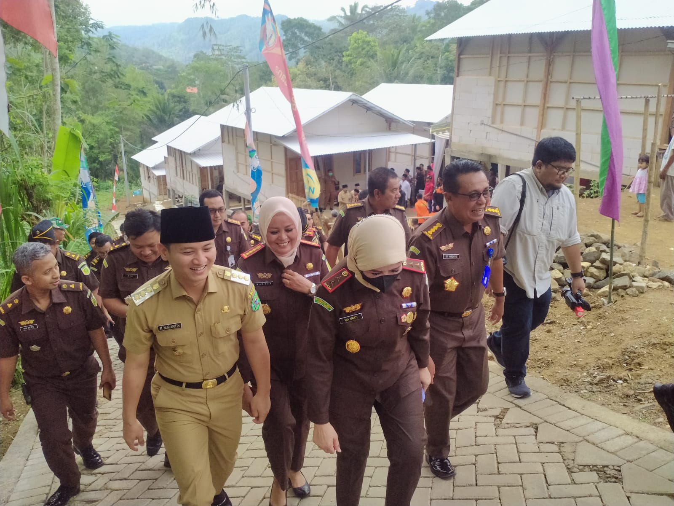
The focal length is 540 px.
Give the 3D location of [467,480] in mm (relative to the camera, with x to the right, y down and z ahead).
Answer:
(801, 1393, 3312)

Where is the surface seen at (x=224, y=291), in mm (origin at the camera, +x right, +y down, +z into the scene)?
(-584, 200, 2797)

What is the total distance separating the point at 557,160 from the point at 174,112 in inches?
1755

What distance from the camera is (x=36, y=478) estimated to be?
13.2 feet

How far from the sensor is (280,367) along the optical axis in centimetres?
325

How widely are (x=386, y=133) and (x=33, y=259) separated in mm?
18772

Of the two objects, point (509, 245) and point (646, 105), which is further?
point (646, 105)

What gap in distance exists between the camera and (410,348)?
2934 millimetres

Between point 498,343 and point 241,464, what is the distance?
2.23 meters

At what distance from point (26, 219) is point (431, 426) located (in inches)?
277

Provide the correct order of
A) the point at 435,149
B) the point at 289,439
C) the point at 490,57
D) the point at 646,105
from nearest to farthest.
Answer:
1. the point at 289,439
2. the point at 646,105
3. the point at 490,57
4. the point at 435,149

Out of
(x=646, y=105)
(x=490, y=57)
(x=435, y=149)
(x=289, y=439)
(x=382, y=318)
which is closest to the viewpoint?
(x=382, y=318)

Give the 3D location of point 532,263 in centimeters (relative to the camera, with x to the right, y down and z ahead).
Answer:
(143, 8, 394)

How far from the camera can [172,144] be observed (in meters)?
27.1

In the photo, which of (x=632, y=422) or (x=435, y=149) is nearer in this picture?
(x=632, y=422)

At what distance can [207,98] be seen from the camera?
45.1 metres

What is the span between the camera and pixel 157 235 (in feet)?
12.0

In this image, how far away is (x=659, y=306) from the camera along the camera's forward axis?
5.32m

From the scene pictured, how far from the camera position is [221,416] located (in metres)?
2.88

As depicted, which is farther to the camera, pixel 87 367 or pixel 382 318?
pixel 87 367

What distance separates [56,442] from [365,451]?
6.76 feet

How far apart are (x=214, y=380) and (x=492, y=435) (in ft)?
6.67

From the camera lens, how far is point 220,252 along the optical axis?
489 centimetres
